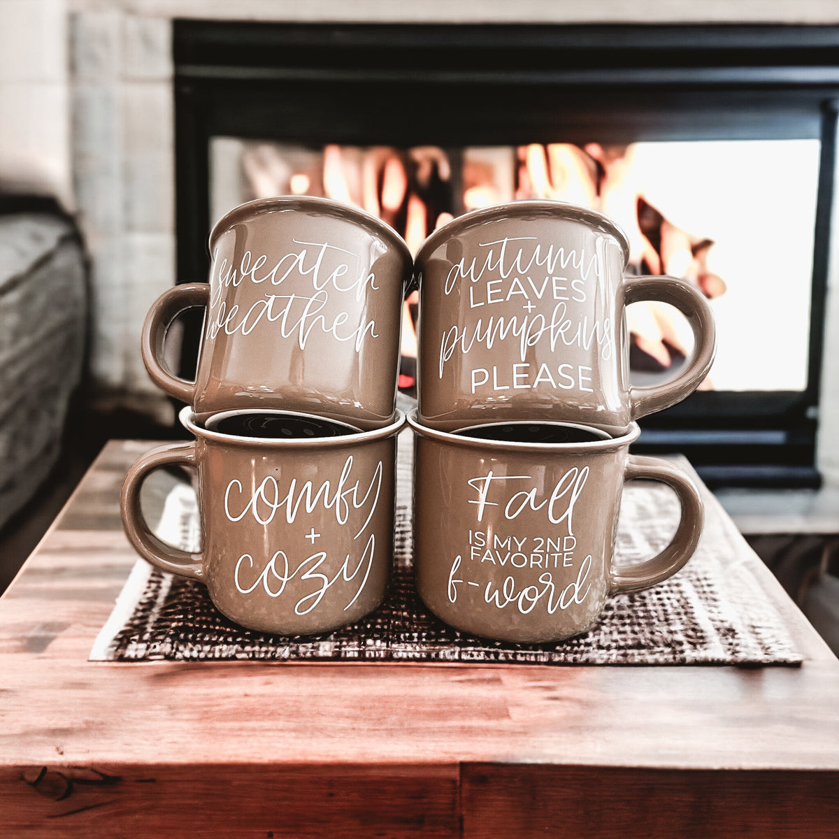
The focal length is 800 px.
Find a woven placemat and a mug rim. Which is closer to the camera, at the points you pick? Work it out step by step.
Woven placemat: pixel (412, 633), depth ≈ 34.8 cm
Mug rim: pixel (524, 445), depth ≈ 31.5 cm
Compare the depths: 31.5 < 34.8
Closer to the camera: mug rim
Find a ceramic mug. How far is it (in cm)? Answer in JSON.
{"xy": [540, 321], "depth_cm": 31.7}
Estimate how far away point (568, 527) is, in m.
0.324
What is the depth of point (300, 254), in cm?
31.9
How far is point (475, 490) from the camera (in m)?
0.325
